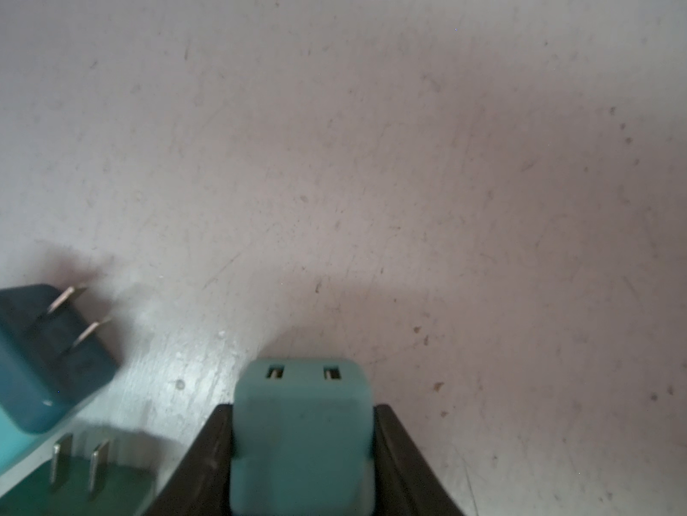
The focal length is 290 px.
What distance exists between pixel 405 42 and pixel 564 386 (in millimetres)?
126

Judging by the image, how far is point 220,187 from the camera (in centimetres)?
9.7

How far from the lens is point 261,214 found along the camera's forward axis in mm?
99

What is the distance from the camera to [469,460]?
0.359ft

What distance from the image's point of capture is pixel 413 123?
105 millimetres

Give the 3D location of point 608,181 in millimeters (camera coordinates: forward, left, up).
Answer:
(113, -92, 25)

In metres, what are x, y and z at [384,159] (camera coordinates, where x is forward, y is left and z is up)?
(0.104, -0.013, 0.032)

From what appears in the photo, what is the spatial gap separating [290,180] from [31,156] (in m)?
0.09

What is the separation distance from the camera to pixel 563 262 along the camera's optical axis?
11.1 cm

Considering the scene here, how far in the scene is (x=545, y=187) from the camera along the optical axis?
110 mm

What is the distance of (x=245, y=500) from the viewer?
0.231 ft

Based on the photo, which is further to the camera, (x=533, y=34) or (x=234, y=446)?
(x=533, y=34)

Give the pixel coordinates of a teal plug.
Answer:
[301,446]

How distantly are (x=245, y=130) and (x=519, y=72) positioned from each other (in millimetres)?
98

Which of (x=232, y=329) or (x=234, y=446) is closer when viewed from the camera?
(x=234, y=446)

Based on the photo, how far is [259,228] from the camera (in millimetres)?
99

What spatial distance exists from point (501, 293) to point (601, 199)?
4.6 centimetres
